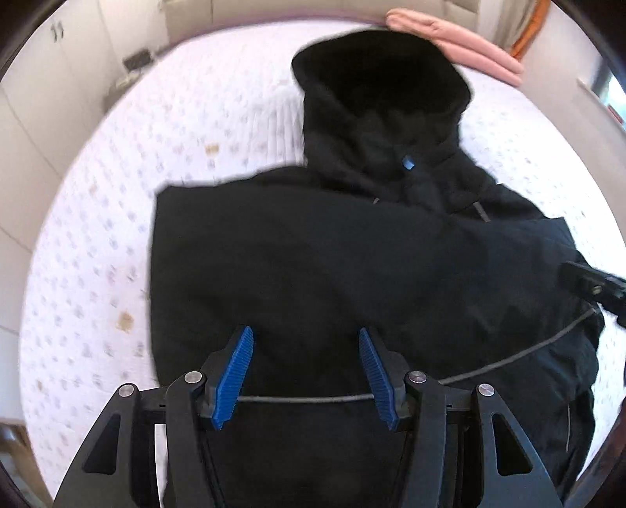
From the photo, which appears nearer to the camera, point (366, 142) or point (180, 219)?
point (180, 219)

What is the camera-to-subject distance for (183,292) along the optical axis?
0.144m

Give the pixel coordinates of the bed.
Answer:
[97,242]

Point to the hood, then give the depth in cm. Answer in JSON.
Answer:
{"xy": [380, 90], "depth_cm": 27.3}

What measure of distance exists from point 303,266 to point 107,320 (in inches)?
8.75

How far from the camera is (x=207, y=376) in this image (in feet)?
0.247

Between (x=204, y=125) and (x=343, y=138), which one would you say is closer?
(x=343, y=138)

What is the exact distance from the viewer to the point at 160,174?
10.44 inches

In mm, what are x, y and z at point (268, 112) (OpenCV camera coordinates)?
(-61, -236, 314)

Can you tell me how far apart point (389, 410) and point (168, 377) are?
0.133 m

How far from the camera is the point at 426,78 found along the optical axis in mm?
226

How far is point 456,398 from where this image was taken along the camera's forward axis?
0.064 meters

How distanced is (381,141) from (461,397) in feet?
0.819

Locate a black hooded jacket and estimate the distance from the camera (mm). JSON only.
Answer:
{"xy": [333, 266], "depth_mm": 140}

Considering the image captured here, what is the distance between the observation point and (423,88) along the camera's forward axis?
9.53 inches

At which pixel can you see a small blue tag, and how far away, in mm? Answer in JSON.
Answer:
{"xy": [407, 162], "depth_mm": 225}

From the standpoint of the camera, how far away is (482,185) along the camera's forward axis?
8.45 inches

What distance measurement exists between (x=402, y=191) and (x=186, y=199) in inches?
7.70

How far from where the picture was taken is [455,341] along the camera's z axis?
12.8cm

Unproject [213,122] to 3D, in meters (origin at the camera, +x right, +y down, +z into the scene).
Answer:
(-0.148, -0.224, 0.308)

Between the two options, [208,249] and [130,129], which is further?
[130,129]
